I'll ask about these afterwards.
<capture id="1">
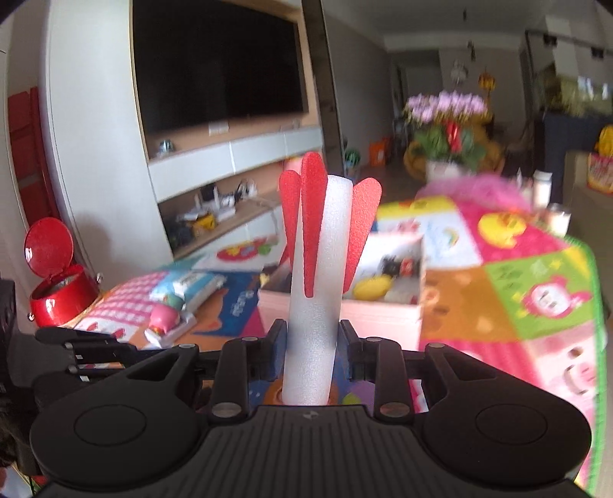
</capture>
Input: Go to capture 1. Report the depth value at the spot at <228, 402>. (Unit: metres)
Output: 0.06 meters.
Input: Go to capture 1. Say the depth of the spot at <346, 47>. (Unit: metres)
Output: 3.24 meters.
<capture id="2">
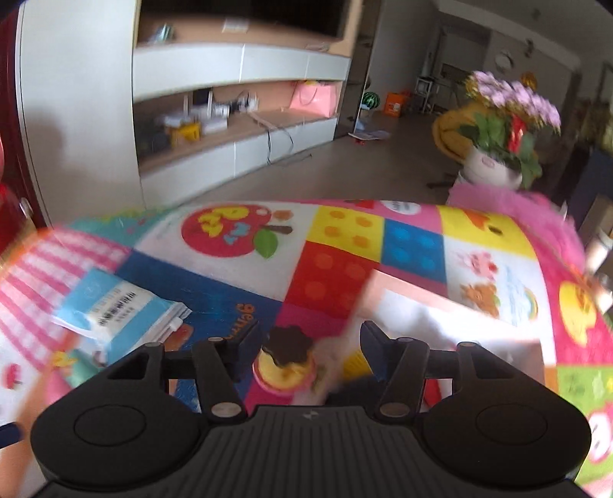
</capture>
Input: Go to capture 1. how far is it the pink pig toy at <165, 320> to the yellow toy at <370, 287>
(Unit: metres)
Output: 0.31 meters.
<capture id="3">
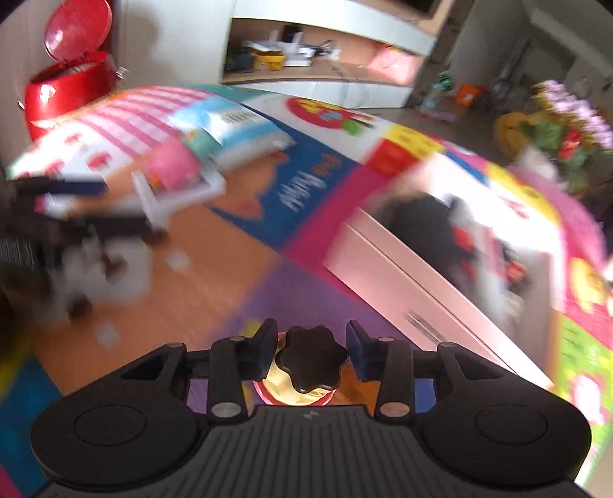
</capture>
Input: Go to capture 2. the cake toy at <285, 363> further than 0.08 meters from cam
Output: Yes.
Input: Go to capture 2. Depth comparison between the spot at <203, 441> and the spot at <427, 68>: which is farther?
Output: The spot at <427, 68>.
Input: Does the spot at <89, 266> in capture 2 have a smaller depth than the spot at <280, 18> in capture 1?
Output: Yes.
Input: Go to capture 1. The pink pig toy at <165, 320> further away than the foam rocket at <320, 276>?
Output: Yes.
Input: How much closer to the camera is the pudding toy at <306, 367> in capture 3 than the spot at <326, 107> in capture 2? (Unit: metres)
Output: 1.82 meters.
